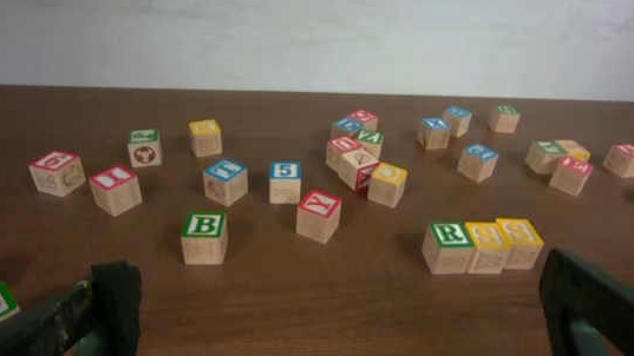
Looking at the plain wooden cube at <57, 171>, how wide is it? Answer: 4.2 cm.
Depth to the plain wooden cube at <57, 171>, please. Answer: 34.9 cm.
